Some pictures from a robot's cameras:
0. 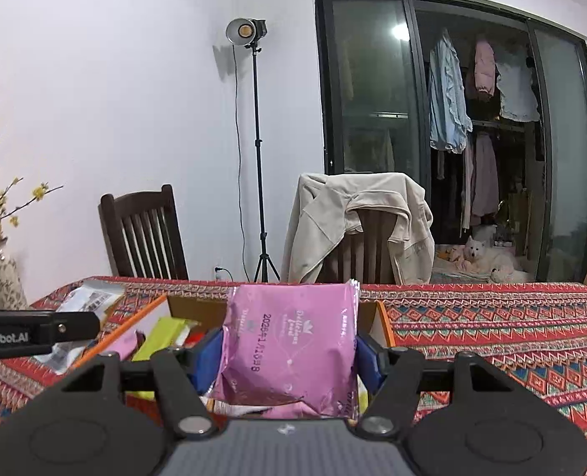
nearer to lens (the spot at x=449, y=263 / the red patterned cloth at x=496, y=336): the red patterned cloth at x=496, y=336
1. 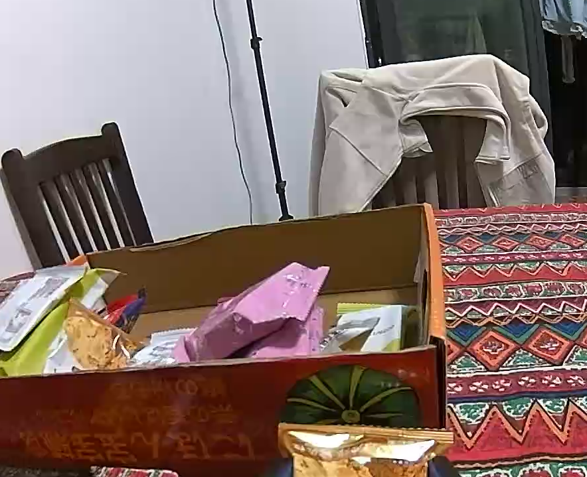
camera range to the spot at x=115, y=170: 123.0 cm
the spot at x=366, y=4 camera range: 182.4 cm
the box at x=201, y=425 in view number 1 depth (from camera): 20.8 cm
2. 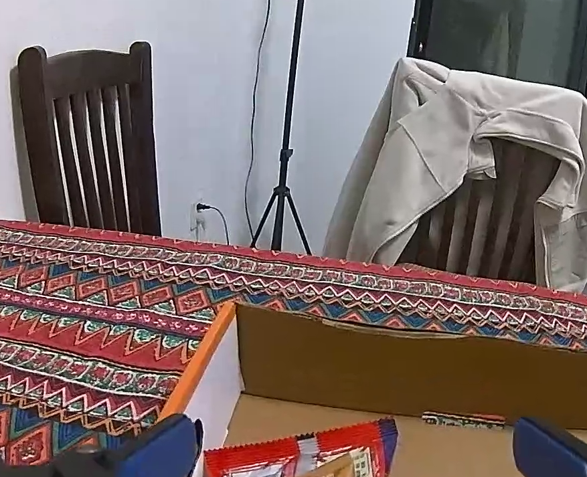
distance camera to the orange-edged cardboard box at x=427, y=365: 30.4 cm
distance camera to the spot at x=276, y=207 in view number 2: 181.8 cm
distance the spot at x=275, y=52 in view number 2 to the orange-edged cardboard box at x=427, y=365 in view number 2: 149.4 cm
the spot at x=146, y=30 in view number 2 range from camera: 101.5 cm
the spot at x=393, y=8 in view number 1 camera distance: 182.5 cm
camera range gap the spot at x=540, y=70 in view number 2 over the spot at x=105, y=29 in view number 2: 88.8 cm
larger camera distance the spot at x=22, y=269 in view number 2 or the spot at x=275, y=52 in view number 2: the spot at x=275, y=52 in view number 2
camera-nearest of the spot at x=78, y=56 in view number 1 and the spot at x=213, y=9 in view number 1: the spot at x=78, y=56 in view number 1
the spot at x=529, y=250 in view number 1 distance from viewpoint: 44.5 cm
